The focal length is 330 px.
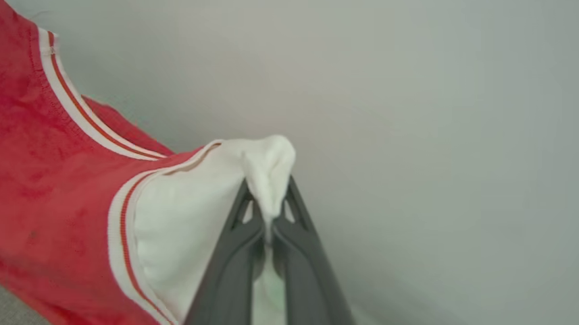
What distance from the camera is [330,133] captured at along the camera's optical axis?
372 millimetres

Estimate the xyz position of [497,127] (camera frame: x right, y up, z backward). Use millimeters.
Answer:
(182, 31, -301)

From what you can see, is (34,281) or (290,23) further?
(290,23)

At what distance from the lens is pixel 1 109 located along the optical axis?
0.767ft

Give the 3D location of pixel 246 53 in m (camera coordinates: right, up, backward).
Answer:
(-0.047, 0.117, -0.348)

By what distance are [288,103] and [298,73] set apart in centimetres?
3.8

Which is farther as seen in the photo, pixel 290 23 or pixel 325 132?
pixel 325 132

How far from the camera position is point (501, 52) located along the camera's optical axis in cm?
26.8

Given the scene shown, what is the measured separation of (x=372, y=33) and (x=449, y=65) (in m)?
0.07

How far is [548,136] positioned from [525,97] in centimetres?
4.1

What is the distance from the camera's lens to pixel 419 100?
0.32m

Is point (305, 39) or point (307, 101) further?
point (307, 101)

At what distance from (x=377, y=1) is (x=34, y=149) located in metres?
0.30

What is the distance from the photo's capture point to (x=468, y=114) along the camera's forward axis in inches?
12.02

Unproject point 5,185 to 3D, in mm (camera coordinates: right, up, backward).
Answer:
(-196, -16, -208)

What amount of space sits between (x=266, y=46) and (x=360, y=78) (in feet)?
0.33

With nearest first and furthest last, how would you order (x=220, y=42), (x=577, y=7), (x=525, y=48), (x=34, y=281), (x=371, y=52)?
1. (x=34, y=281)
2. (x=577, y=7)
3. (x=525, y=48)
4. (x=371, y=52)
5. (x=220, y=42)

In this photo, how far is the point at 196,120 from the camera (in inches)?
16.70

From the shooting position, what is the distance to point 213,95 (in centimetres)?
39.4

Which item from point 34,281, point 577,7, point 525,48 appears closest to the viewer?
point 34,281

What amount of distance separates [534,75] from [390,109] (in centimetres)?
11.4

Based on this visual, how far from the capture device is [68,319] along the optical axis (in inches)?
7.26

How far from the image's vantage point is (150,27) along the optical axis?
367mm
